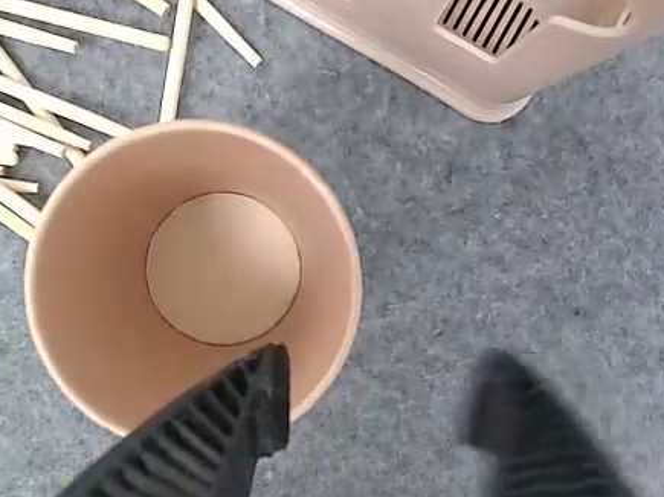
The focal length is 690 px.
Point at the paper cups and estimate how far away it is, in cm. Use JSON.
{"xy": [209, 273], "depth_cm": 25.6}
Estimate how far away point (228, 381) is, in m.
0.119
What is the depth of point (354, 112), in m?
0.270
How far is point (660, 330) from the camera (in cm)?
28.3
